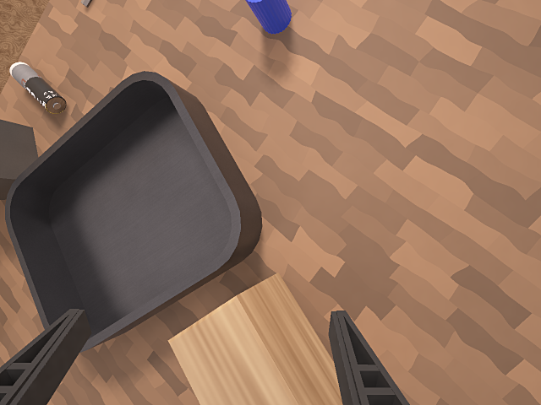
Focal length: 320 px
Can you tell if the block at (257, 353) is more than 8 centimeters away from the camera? Yes.
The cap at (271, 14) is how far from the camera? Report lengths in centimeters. 16.6
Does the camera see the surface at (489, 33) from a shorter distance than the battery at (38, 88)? Yes.
